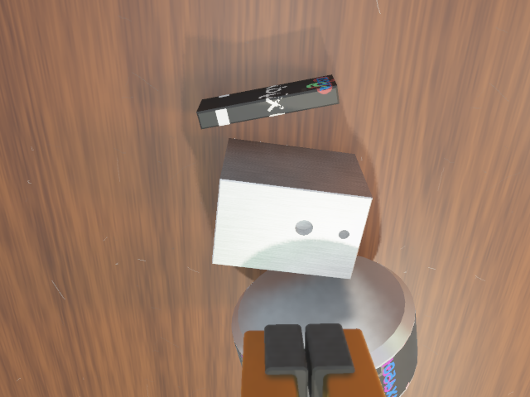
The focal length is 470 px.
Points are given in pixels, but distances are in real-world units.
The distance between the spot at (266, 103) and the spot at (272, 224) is 2.0 in.
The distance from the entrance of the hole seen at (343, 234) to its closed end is 0.2 in.
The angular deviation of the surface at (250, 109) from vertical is 90 deg.
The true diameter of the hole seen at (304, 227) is 0.3 in.
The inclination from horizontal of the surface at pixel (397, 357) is 43 deg.
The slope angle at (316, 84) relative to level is 90 deg.
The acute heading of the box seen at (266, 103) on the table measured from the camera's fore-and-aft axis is 78 deg.
